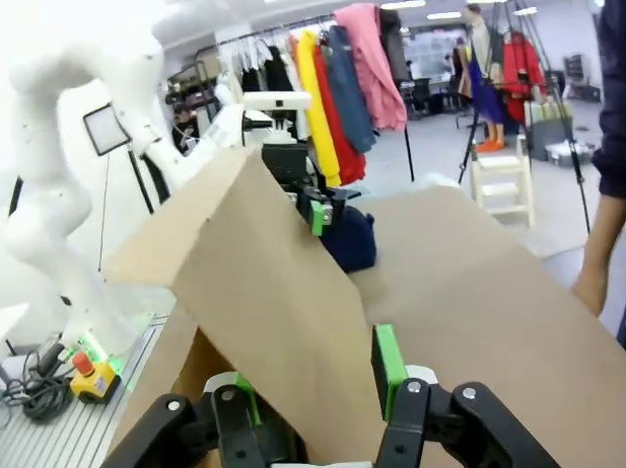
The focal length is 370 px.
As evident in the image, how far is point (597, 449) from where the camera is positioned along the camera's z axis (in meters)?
0.20

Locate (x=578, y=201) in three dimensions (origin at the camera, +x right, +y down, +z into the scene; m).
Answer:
(2.018, -0.261, 2.274)

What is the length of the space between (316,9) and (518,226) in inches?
198.18

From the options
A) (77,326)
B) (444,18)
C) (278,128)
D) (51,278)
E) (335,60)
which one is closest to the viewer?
(278,128)

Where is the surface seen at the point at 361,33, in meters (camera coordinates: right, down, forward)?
(0.242, -1.004, 1.644)

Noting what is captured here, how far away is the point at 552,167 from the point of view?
2.98m

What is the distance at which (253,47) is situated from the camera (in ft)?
5.53

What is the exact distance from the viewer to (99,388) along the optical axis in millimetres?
583

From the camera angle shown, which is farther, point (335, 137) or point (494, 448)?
point (335, 137)

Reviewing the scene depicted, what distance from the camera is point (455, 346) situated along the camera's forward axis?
374mm

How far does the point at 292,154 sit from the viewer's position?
0.39 metres

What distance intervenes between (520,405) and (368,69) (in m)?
1.76

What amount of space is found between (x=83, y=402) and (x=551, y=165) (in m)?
3.83

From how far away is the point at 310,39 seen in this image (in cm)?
157.6

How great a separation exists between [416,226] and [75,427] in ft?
2.52

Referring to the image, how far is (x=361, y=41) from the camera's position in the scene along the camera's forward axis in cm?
165.7

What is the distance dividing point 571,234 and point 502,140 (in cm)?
206.7

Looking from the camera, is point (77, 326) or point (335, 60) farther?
point (335, 60)

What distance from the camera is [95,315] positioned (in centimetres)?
66.4

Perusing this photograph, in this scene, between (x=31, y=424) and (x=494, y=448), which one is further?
(x=31, y=424)

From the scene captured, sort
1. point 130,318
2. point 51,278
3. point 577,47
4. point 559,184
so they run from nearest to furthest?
point 51,278 < point 130,318 < point 559,184 < point 577,47

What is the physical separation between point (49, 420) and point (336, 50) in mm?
1770

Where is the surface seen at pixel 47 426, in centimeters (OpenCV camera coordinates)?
(-54.8, 39.3, 53.5)
